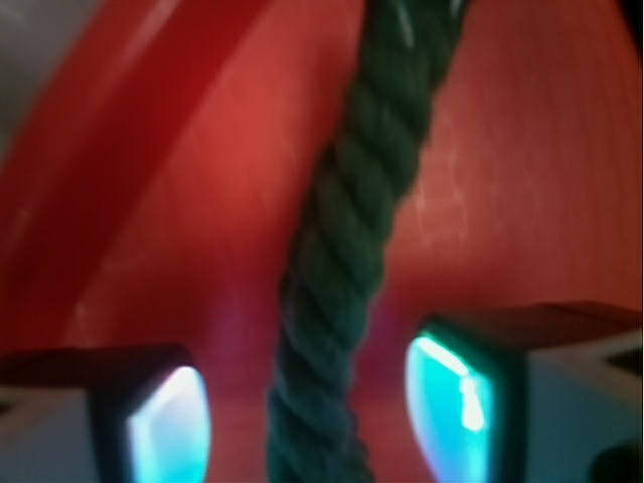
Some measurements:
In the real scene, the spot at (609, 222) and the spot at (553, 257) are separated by 19 millimetres, point to point.
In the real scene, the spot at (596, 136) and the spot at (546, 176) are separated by 18 millimetres, point to point.
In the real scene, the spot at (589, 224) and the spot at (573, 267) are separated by 12 millimetres, point to point.
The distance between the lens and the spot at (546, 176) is 80 millimetres.
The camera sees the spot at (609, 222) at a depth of 82 millimetres.
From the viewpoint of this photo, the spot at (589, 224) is 82 millimetres away.
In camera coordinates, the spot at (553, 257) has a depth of 83 millimetres.
